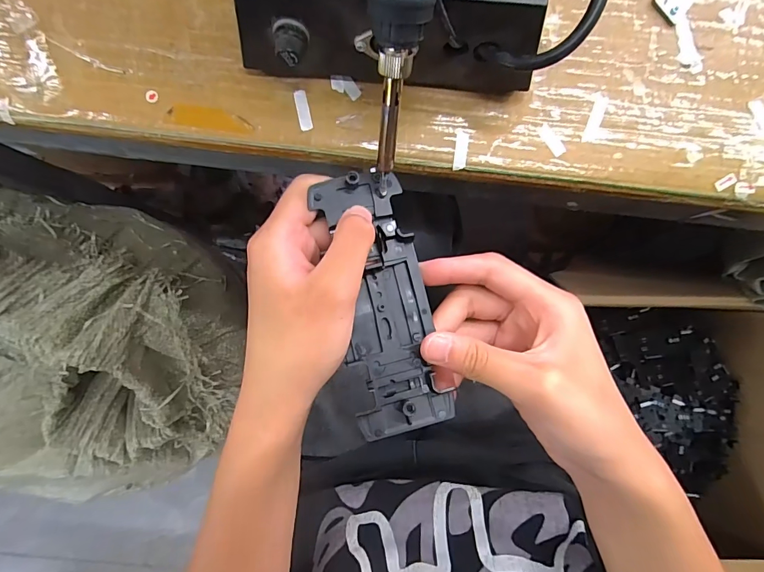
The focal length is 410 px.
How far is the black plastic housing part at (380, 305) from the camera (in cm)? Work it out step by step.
Edges: (349, 172), (413, 429)
Real size ≈ 13.1 cm
Size in pixels = √((413 - 349)² + (429 - 172)²) = 265 px
Depth = focal length · real size / size in pixels = 410 · 13.1 / 265 = 20.3 cm
